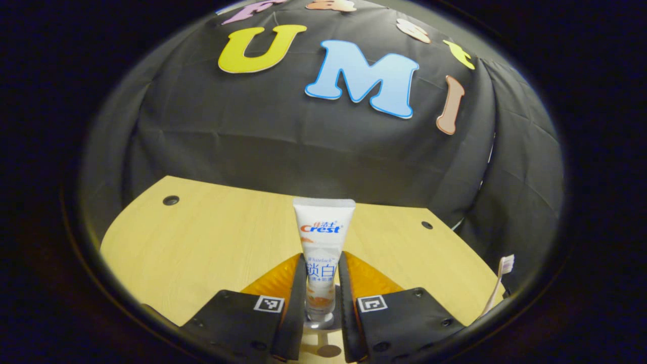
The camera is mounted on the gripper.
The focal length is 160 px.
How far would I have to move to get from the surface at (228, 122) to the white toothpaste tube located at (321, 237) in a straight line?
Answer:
Straight-line distance, the surface at (228, 122) to the white toothpaste tube located at (321, 237): 50.1 centimeters.
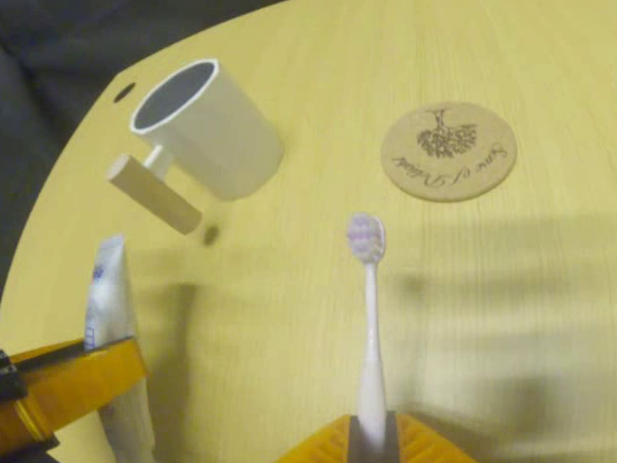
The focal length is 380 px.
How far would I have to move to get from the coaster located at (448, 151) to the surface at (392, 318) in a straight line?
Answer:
Straight-line distance, the coaster located at (448, 151) to the surface at (392, 318): 12.2 centimeters.
